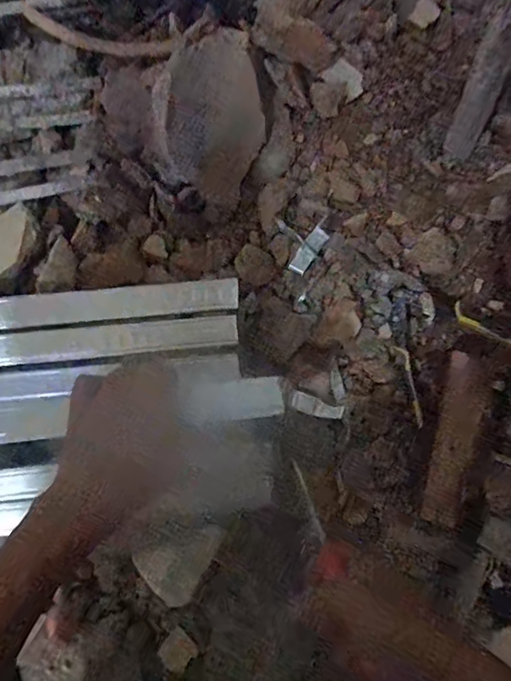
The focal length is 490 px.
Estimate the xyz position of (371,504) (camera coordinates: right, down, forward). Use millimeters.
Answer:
(148, 210, 619)

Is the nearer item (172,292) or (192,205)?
(172,292)

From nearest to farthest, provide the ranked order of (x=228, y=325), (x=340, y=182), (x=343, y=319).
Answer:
(x=228, y=325) → (x=343, y=319) → (x=340, y=182)

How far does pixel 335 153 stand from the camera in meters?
0.69

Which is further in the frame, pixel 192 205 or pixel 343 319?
pixel 192 205

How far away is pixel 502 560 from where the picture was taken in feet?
2.02

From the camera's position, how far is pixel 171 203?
702 mm

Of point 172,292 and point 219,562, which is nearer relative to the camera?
point 172,292

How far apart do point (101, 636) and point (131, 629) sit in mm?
39

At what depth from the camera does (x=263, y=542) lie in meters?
0.64

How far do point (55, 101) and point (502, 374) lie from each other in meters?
0.73

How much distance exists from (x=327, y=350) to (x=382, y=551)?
0.860 ft

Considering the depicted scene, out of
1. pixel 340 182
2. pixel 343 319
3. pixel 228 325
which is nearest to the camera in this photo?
pixel 228 325

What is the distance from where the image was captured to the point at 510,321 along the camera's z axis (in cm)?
60.1

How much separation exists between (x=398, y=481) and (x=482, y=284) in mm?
272

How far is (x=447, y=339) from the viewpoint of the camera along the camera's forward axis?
0.62 m

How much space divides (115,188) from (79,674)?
0.67m

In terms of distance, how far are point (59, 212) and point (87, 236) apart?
52mm

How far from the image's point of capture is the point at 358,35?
67.8 cm

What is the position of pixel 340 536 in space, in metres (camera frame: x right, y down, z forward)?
(0.109, 0.252, 0.625)

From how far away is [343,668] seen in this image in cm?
57.7

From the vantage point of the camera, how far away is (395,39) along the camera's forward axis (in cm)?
67.6

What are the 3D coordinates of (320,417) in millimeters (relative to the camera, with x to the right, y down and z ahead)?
(83, 99, 622)
